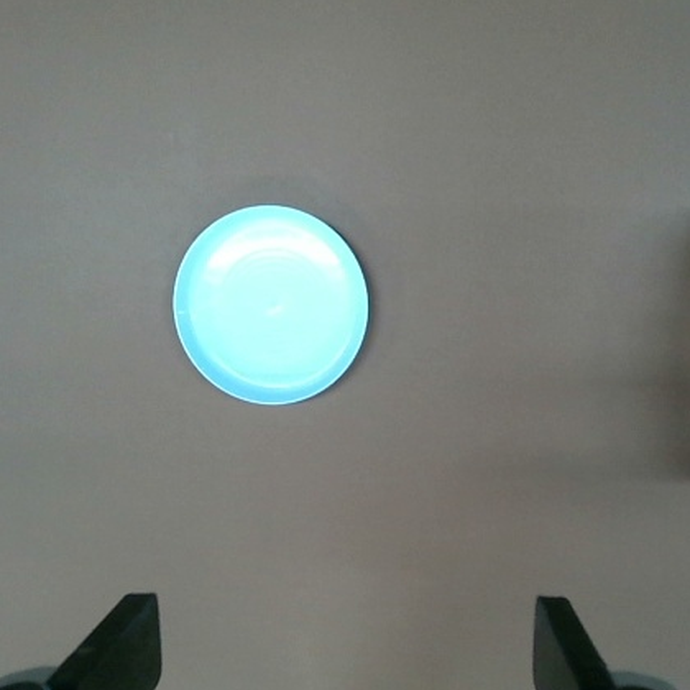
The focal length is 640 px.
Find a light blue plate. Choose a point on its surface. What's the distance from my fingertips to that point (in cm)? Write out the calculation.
Where the fingertips would meet: at (346, 632), depth ≈ 16.4 cm
Light blue plate: at (270, 293), depth ≈ 60.4 cm
Forward = object depth − fingertip depth = 60.4 − 16.4 = 44.0 cm
Right of the fingertips ≈ -10.0 cm
Down from the fingertips ≈ -15.5 cm
Straight-line distance = √(forward² + right² + down²) = √(44.0² + (-10.0)² + (-15.5)²) = 47.7 cm
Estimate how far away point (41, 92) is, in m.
0.594
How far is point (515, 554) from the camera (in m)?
0.636
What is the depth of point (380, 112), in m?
0.579
